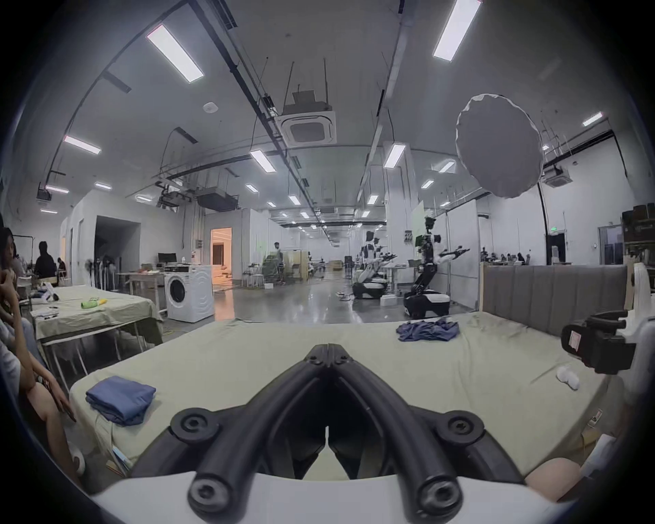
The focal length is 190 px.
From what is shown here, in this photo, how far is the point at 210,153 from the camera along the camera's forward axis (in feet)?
19.166

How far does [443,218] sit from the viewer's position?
3.476m

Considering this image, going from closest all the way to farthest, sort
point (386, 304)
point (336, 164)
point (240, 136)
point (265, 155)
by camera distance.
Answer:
1. point (386, 304)
2. point (265, 155)
3. point (240, 136)
4. point (336, 164)

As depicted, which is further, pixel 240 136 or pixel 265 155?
pixel 240 136

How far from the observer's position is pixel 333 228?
8522 millimetres

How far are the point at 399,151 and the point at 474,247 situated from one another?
290.5cm

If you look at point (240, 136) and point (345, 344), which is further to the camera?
point (240, 136)

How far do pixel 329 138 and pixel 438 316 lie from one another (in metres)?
3.740

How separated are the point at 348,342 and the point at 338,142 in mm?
7172

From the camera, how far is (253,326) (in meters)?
1.134

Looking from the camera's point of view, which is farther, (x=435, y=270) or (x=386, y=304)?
(x=386, y=304)

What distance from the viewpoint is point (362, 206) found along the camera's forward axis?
8.556 m

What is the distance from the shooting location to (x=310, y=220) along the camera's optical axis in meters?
8.616

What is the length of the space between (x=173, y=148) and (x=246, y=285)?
6.168 metres

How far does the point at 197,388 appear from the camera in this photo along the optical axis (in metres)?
0.434

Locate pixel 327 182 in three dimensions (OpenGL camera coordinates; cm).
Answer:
(0.2, 391.9, -887.2)

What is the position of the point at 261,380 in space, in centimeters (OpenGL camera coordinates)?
(-22.0, -39.4, -54.5)

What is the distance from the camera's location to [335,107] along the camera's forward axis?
4.377 m

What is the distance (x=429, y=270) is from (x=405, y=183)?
15.731ft

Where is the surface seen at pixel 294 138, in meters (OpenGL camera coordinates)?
(-0.651, 2.456, -3.282)

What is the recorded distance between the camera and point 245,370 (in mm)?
598

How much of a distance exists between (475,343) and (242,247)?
771.6 cm

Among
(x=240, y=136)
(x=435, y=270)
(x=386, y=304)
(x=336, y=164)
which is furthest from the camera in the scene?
(x=336, y=164)
